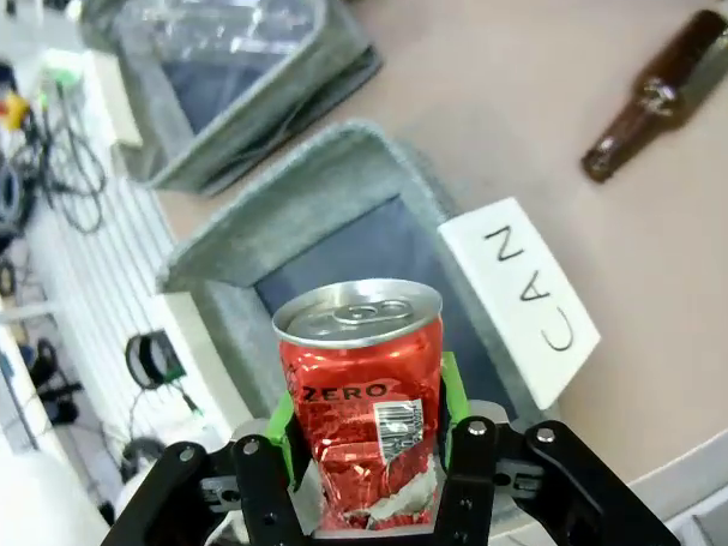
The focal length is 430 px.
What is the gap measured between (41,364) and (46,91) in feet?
1.672

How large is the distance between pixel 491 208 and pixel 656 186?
0.152m

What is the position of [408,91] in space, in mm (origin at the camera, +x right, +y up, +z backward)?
(38, 153, -348)

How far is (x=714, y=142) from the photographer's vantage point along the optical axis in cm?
26.9

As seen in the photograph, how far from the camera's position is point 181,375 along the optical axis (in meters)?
0.546

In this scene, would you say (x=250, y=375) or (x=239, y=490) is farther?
(x=250, y=375)

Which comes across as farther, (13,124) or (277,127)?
(13,124)

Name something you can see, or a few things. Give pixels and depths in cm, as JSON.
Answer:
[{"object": "red can", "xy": [362, 376], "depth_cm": 11.0}, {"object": "CAN basket", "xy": [287, 195], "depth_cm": 32.5}]

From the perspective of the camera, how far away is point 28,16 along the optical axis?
0.486m

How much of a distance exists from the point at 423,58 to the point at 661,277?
268 millimetres

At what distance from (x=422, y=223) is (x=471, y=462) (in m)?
0.264

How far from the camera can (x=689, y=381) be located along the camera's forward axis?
292 millimetres

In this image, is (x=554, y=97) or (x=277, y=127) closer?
(x=554, y=97)

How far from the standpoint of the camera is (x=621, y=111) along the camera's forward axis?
26.9 centimetres

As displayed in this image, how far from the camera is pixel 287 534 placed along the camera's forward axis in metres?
0.076

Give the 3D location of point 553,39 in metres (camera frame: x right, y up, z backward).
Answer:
(0.158, 0.196, -0.305)

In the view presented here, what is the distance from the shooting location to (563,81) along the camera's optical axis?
0.307 metres

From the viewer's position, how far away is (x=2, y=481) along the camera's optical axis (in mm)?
247
